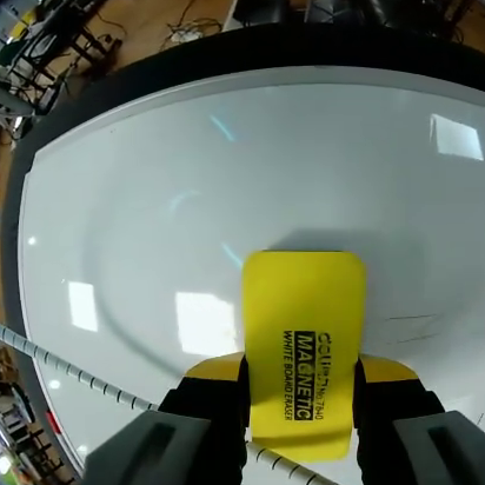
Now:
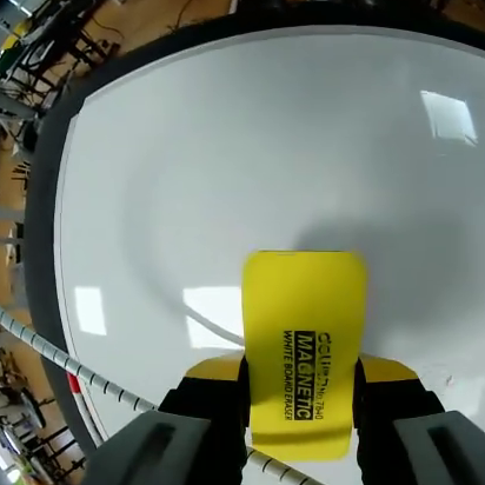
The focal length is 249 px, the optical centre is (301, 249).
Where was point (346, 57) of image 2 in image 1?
[290, 133]
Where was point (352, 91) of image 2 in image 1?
[287, 203]
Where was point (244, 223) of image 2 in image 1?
[160, 366]
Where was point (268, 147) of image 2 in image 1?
[176, 289]
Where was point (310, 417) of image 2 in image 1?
moved
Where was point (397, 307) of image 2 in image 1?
hidden
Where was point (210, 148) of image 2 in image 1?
[122, 275]
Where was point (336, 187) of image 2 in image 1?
hidden
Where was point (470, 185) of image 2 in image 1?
[438, 342]
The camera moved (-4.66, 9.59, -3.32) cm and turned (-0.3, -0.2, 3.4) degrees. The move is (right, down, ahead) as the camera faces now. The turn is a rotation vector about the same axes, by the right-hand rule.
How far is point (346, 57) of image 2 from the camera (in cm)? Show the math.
Same point in image 1: (290, 133)
Lens distortion: too large to triangulate
Depth ~ 15.8 cm
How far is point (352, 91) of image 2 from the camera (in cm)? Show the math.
Same point in image 1: (287, 203)
Lens distortion: too large to triangulate
Depth ~ 15.8 cm
